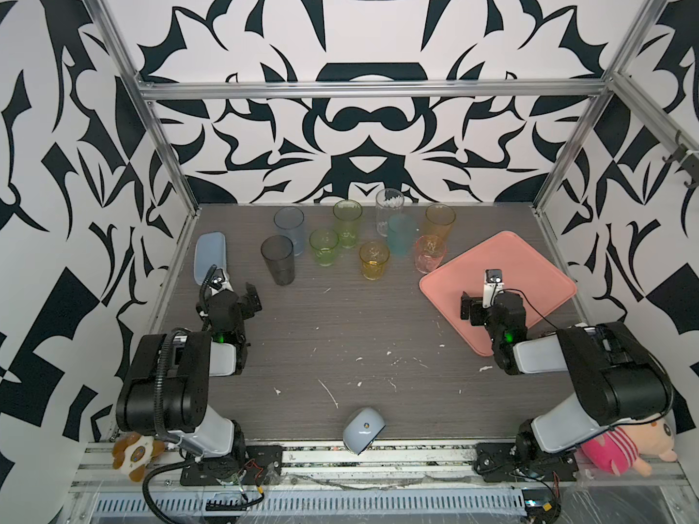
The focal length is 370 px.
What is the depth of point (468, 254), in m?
1.104
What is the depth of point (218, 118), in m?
1.040
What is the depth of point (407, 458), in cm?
76.7
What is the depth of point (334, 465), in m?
0.766
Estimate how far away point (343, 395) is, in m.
0.851
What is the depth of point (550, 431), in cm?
62.2
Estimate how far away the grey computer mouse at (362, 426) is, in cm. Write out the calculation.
Real size: about 9.5 cm
Opposite edges: (345, 444), (380, 409)
Size in pixels = sqrt((380 - 345)^2 + (444 - 409)^2) = 49 px
Distance from the camera = focal length * real size / size in pixels = 370 * 9.5 / 49 = 71.7 cm
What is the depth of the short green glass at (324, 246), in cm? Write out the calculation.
Real size: about 12.1 cm
Opposite edges: (324, 227), (324, 266)
Size in pixels = 266 - 227 = 39 px
Distance from the camera = focal length * real size / size in pixels = 370 * 12.1 / 39 = 114.8 cm
